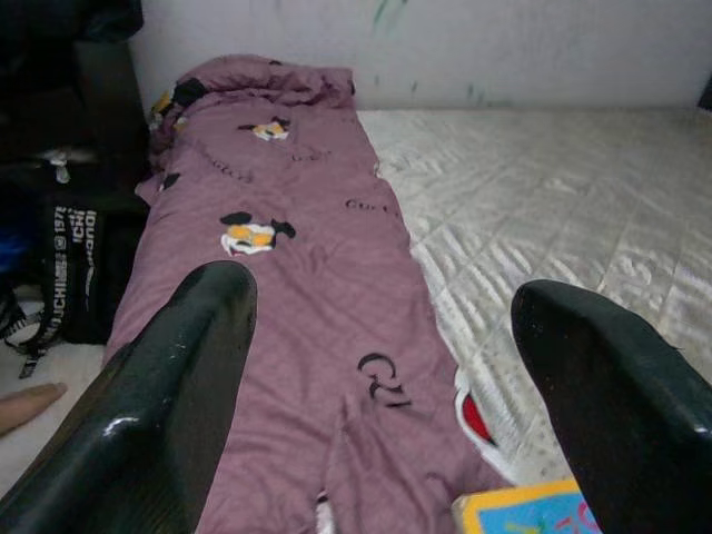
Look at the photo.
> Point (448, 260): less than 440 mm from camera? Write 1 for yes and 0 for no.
0
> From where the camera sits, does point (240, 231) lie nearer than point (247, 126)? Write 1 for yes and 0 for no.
1
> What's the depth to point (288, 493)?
About 402 mm from the camera.
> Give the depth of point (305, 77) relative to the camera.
That's 1253 mm.
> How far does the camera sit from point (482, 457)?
Close to 434 mm.
